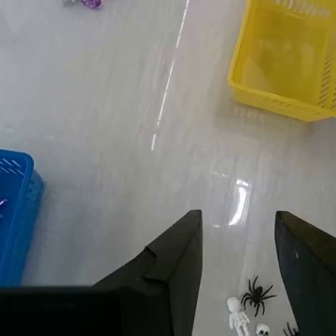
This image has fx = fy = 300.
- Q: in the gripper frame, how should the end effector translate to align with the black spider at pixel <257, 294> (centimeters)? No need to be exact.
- Move 3 centimeters to the right and 15 centimeters down.
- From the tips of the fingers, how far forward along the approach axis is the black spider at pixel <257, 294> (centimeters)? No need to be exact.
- About 13 centimeters, forward only.
